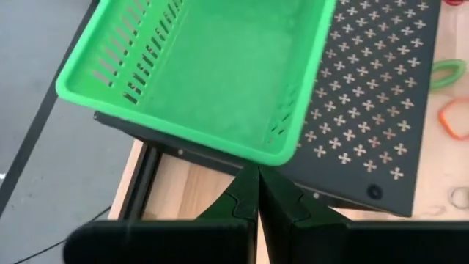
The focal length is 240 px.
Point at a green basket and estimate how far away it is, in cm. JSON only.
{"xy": [196, 68], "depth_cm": 17.1}
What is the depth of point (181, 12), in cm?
18.0
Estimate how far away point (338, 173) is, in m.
0.15
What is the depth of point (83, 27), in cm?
136.7
